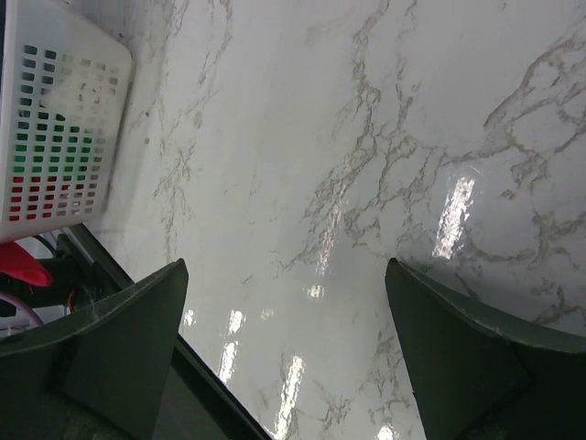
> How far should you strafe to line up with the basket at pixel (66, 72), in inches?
For the fingers to line up with the basket at pixel (66, 72), the hand should shift 7.5 in to the left.
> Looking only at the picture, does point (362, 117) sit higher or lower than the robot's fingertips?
Point (362, 117) is higher in the picture.
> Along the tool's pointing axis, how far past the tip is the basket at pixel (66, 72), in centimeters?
Looking down the gripper's axis, the fingertips are behind the basket at pixel (66, 72) by 21.5 cm.
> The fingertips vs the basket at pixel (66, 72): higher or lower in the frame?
The fingertips are lower in the frame.
